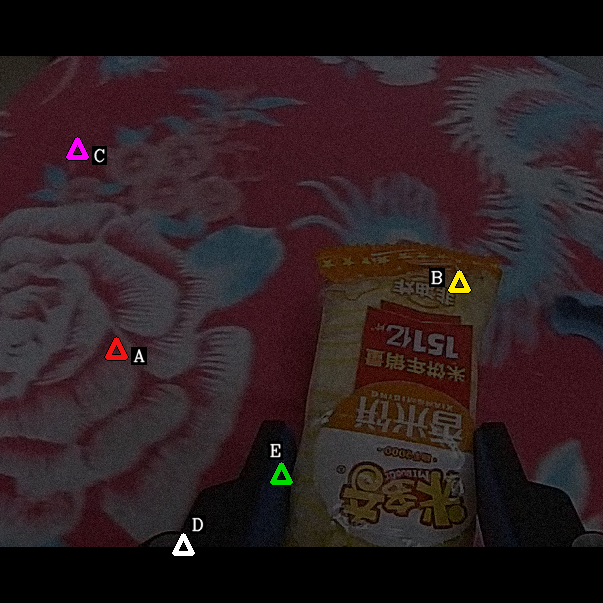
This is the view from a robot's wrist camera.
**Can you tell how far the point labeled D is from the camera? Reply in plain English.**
The camera sees the point labeled D at a depth of 8.1 cm.

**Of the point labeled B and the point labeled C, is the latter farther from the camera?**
yes

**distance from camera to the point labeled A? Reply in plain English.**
Along the camera's viewing axis, the point labeled A is 17.0 cm out.

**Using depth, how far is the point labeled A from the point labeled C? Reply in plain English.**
The straight-line distance between the point labeled A and the point labeled C is 9.5 cm.

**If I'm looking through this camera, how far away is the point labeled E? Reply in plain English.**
The picture puts the point labeled E at a depth of 10.9 cm.

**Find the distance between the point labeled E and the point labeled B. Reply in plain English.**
Straight-line distance, the point labeled E to the point labeled B: 6.6 cm.

